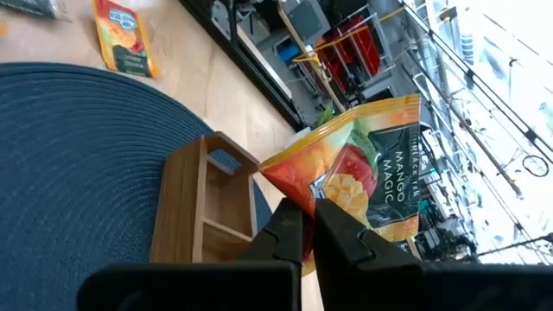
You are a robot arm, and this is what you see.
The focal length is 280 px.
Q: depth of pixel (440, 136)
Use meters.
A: 4.37
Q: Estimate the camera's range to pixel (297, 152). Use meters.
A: 0.10
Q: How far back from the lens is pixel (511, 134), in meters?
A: 3.65
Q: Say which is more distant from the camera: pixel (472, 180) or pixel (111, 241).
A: pixel (472, 180)
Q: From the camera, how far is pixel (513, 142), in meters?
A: 3.65
